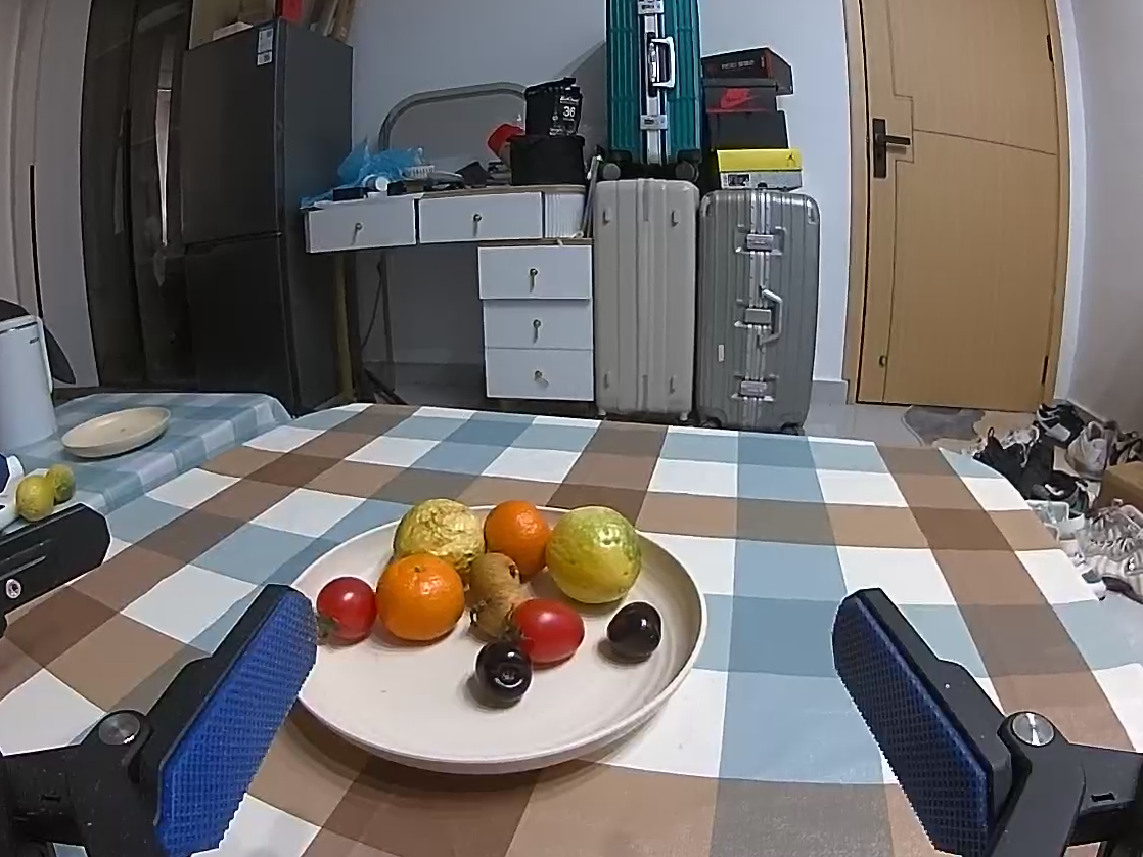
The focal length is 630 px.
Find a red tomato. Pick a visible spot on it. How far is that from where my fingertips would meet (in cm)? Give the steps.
Where the fingertips would meet: at (581, 593), depth: about 12.9 cm
Red tomato: at (548, 630), depth: about 27.4 cm
Ahead = object depth - fingertip depth = 27.4 - 12.9 = 14.5 cm
Right of the fingertips: about -1.4 cm
Down from the fingertips: about 5.9 cm
Straight-line distance = sqrt(ahead^2 + right^2 + down^2) = sqrt(14.5^2 + (-1.4)^2 + 5.9^2) = 15.7 cm
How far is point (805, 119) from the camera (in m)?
2.477
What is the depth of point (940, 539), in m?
0.387
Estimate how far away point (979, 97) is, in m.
2.274
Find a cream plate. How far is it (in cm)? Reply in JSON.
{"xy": [105, 436], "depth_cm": 84.1}
